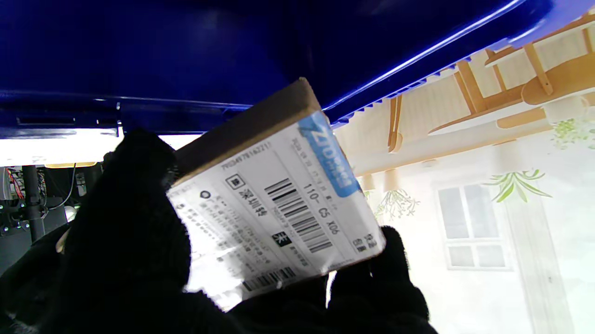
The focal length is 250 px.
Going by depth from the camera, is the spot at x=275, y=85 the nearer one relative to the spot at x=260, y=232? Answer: Nope
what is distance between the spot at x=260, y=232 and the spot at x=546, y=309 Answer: Just about 51.7cm.
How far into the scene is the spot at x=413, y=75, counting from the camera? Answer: 17.5cm or so.
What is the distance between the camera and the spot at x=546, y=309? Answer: 37.8cm.
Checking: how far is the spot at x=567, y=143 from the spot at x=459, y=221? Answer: Just about 19.7cm.
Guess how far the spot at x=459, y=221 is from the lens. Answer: Its depth is about 47.0cm.
